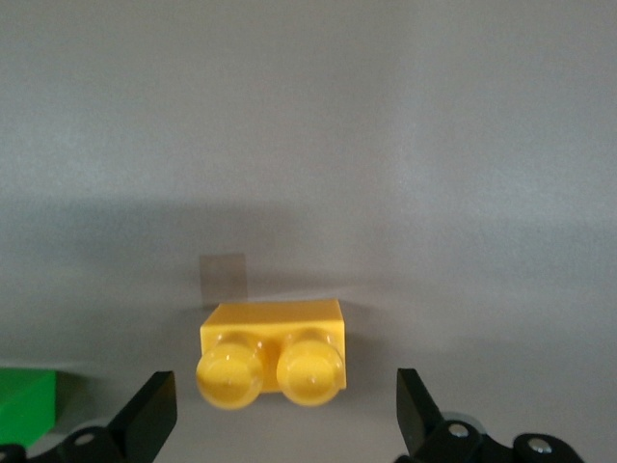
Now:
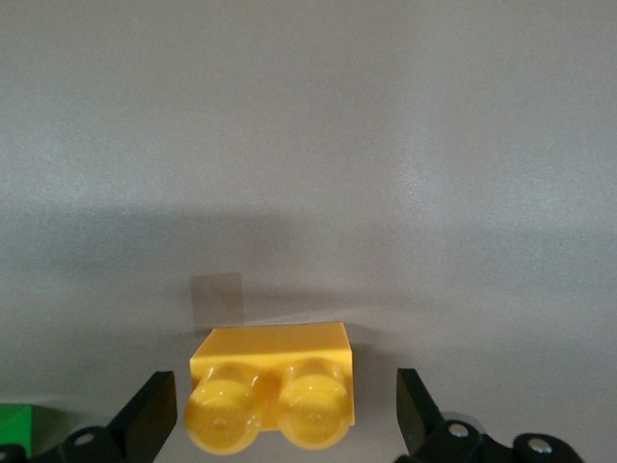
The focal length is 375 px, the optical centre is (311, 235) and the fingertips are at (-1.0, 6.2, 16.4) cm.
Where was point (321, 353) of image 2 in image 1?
[317, 324]
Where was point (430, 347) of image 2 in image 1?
[419, 325]
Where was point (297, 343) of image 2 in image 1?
[296, 316]
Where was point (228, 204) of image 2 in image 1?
[234, 190]
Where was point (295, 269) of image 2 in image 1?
[295, 251]
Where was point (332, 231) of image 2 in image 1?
[328, 217]
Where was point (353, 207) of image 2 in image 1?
[348, 195]
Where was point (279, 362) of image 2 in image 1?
[279, 331]
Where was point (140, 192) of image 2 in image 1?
[153, 178]
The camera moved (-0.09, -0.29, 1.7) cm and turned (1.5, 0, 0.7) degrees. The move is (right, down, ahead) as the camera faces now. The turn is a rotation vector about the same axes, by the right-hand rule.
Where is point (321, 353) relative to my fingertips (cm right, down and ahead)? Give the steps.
Same point in image 1: (317, 324)
Lens distortion: small
Without the rotation = (317, 324) rotated by (-1.5, 0, -0.7) degrees = (318, 334)
Shift in y = 334 - 353 = -19 px
Pixels from centre = 334 - 235 = 99 px
Depth = (focal length × move down - pixels from centre × move ahead) / shift = (375 × (-0.29) - 99 × 1.7) / (-19) = (-108.75 - 168.3) / (-19) = -277.05 / (-19) = 14.6 cm
Right of the camera = (x - centre x) × depth / focal length = (321 - 311) × 14.6 / 375 = 0.4 cm
Down from the camera = (y - centre y) × depth / focal length = (353 - 235) × 14.6 / 375 = 4.6 cm
Offset = (right, down, depth) - fingertips = (0.4, 4.6, 14.6) - (-1.0, 6.2, 16.4) = (1.4, -1.6, -1.8) cm
Between the fingers? maybe
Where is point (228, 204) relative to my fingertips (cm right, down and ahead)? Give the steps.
Same point in image 1: (234, 190)
Lens distortion: small
Without the rotation = (234, 190) rotated by (-1.5, 0, -0.7) degrees = (234, 201)
Shift in x = 234 - 228 = 6 px, too small to triangulate
Depth by eye ≈ 17.7 cm
Right of the camera = (x - centre x) × depth / focal length = (228 - 311) × 17.7 / 375 = -3.9 cm
Down from the camera = (y - centre y) × depth / focal length = (204 - 235) × 17.7 / 375 = -1.5 cm
Offset = (right, down, depth) - fingertips = (-3.9, -1.5, 17.7) - (-1.0, 6.2, 16.4) = (-2.9, -7.7, 1.3) cm
Between the fingers? no
